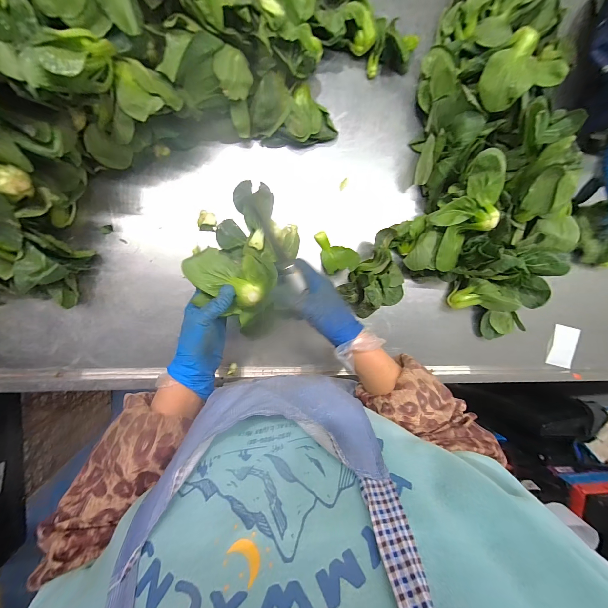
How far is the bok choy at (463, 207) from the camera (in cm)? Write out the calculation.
Edges: (506, 166), (435, 256)
Physical span ≈ 18.3 cm
Span in pixels = √((506 - 435)² + (256 - 166)²) = 115 px
Focal length ≈ 260 px
Distance from the camera = focal length · physical span / span in pixels = 260 · 18.3 / 115 = 41.4 cm
